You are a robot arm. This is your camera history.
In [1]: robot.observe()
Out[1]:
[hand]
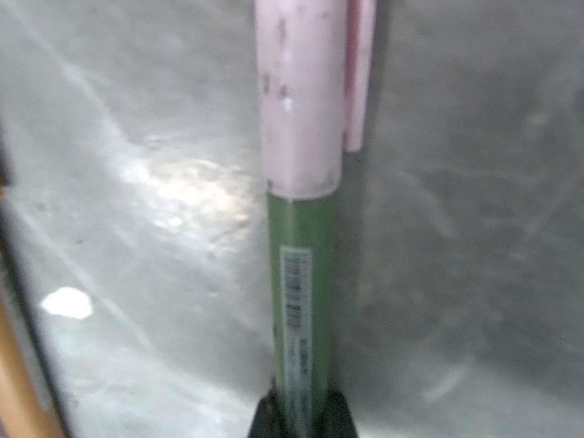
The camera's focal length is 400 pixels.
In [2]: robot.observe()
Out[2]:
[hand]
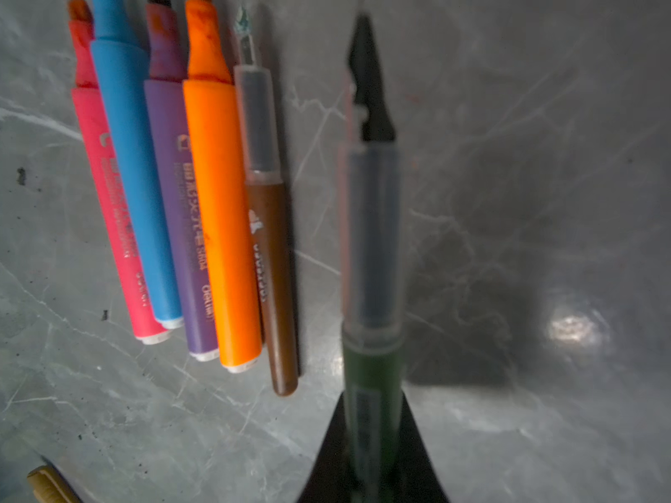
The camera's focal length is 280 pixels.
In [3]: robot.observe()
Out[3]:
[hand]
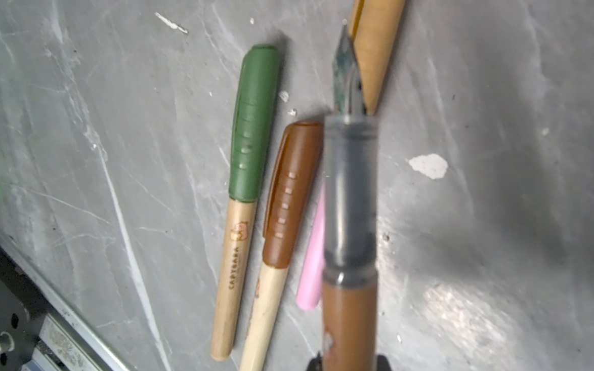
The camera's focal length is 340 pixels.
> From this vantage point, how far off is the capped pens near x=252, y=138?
137 mm
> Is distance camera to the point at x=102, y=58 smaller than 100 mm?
no
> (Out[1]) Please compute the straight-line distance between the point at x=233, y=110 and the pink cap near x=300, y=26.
22 mm
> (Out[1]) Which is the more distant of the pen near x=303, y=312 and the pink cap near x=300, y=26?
the pen
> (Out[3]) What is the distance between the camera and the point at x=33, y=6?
196 mm
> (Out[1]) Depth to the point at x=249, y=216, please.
80 mm
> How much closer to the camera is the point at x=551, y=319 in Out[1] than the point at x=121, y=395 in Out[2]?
117 mm
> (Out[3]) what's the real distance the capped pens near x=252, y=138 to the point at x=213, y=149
31 mm
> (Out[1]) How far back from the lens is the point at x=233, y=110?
71 mm
